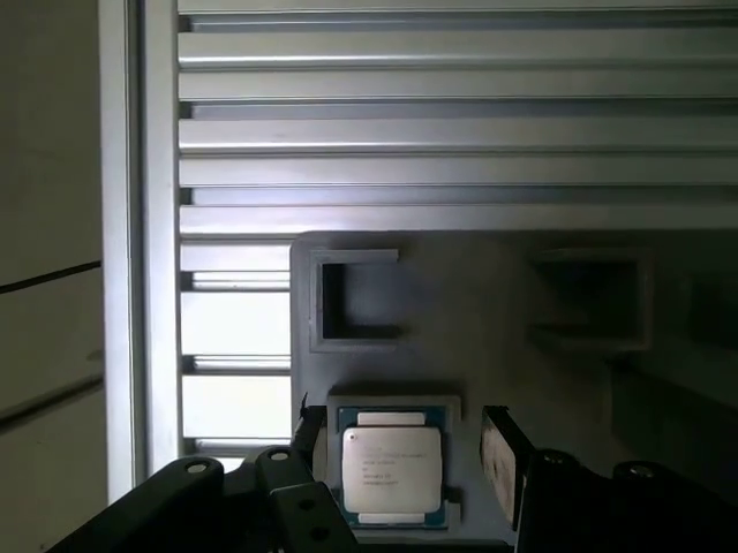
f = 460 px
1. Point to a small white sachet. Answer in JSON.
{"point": null}
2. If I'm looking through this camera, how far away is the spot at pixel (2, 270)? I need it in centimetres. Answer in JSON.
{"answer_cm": 104}
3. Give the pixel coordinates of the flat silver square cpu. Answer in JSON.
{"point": [393, 468]}
